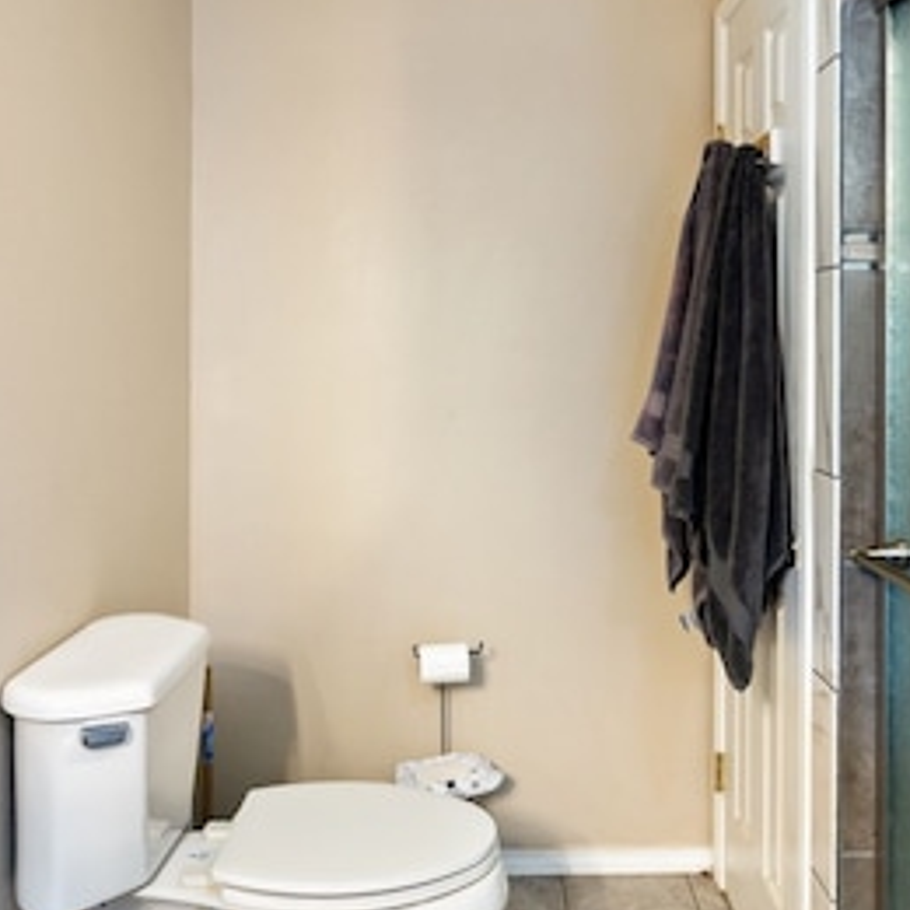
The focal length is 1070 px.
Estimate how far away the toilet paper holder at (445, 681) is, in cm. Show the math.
Opposite edges: (444, 641), (448, 754)
Actual size ≈ 25.6 cm
Apparent size = √((448 - 444)² + (754 - 641)²) = 113 px
Depth = focal length × actual size / apparent size = 1070 × 25.6 / 113 = 242.4 cm
